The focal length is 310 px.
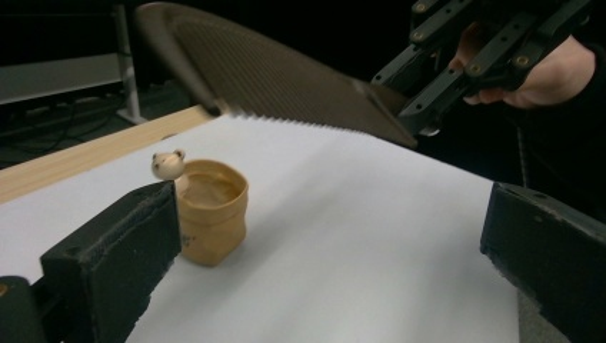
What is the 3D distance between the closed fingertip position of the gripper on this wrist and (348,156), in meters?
0.414

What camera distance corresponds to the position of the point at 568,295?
6.5 centimetres

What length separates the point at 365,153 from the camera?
53.9cm

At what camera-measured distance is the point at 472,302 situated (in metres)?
0.317

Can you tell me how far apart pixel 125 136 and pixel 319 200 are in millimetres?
335

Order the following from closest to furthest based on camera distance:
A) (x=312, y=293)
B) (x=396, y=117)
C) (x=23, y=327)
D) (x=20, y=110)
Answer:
(x=23, y=327) → (x=396, y=117) → (x=312, y=293) → (x=20, y=110)

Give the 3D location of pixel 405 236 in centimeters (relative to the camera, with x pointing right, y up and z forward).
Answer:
(12.8, -8.2, 38.2)

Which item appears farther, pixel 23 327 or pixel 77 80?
pixel 77 80

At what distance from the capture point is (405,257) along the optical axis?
352 millimetres

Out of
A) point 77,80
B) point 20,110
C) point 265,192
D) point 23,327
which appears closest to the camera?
point 23,327

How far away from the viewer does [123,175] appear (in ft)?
1.281

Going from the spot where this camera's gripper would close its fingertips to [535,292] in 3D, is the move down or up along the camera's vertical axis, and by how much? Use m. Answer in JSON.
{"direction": "down", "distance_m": 0.022}

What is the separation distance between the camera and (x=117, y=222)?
0.207 feet

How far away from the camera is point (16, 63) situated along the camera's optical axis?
4.223 ft

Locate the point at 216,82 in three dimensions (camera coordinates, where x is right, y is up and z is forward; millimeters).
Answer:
(-17, 18, 63)

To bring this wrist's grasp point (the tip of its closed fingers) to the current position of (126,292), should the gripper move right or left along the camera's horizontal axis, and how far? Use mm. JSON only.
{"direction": "left", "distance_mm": 47}

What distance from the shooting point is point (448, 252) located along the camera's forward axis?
371 mm

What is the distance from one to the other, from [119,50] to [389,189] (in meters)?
1.652

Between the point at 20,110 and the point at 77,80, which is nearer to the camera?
the point at 77,80

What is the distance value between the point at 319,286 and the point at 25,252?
274 millimetres

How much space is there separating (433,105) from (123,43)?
177.5 centimetres

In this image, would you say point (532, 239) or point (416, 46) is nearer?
point (532, 239)

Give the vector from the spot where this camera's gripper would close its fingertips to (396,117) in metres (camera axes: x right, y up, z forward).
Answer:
(0.039, 0.034, 0.050)

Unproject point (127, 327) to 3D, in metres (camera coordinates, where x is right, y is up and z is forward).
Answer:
(-0.036, -0.033, 0.064)

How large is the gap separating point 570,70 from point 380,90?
5.22 inches

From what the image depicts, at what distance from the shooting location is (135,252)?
2.60 inches

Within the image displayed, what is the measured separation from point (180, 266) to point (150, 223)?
0.818ft
